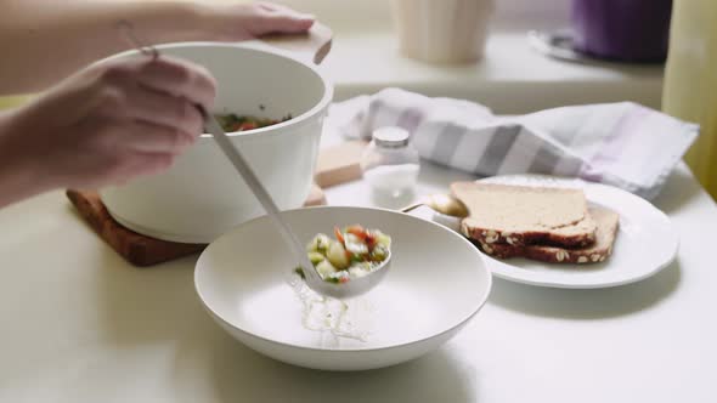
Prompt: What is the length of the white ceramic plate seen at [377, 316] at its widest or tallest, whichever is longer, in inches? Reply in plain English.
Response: Based on the photo, the length of the white ceramic plate seen at [377, 316] is estimated at 8.4in.

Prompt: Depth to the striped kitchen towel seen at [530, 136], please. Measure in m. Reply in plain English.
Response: The striped kitchen towel seen at [530, 136] appears at a camera distance of 1.224m.

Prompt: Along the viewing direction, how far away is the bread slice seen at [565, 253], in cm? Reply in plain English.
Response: The bread slice seen at [565, 253] appears at a camera distance of 106.9cm.

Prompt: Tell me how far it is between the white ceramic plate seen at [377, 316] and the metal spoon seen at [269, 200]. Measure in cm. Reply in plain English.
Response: The actual distance between the white ceramic plate seen at [377, 316] and the metal spoon seen at [269, 200] is close to 12.3cm.

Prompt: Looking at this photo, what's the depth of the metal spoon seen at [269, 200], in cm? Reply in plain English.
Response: From where the picture was taken, the metal spoon seen at [269, 200] is about 95.0cm away.

